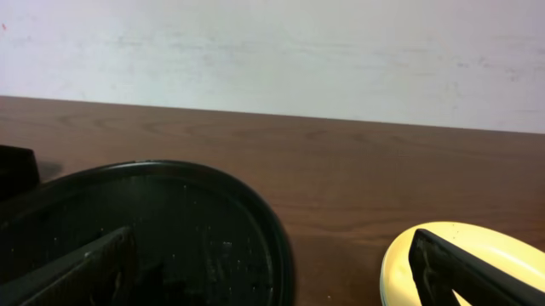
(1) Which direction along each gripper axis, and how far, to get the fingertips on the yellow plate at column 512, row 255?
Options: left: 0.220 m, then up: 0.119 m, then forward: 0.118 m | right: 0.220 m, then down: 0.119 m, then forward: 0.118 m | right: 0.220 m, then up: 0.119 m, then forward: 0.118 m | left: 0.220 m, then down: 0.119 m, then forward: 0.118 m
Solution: right: 0.220 m, then down: 0.119 m, then forward: 0.118 m
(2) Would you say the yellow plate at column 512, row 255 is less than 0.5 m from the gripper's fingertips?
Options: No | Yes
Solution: Yes
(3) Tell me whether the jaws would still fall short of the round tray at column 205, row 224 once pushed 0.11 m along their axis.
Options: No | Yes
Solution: Yes
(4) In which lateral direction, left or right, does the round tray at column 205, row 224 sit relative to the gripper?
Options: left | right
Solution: left
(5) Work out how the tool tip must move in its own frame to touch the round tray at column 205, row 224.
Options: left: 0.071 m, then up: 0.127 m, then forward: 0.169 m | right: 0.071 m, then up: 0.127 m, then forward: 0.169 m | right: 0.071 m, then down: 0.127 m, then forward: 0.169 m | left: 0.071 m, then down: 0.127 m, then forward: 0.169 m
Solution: left: 0.071 m, then down: 0.127 m, then forward: 0.169 m
